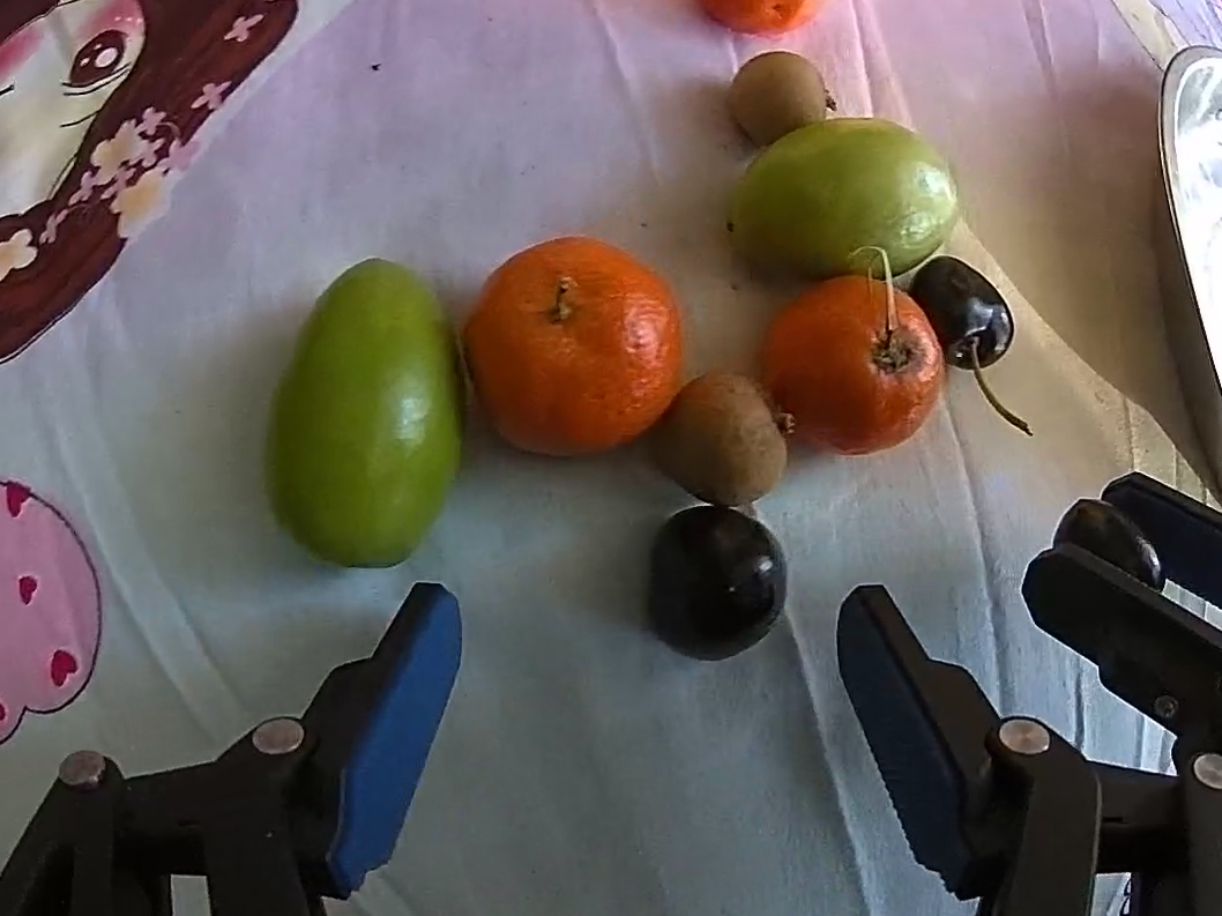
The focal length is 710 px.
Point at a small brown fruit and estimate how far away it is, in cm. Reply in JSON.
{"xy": [720, 441], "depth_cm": 12.8}
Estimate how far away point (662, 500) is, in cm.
14.2
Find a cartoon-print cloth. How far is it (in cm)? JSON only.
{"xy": [129, 66], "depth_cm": 14.1}
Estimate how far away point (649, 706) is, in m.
0.13
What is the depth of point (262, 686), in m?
0.12
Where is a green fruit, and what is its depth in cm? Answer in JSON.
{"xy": [367, 400], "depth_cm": 10.9}
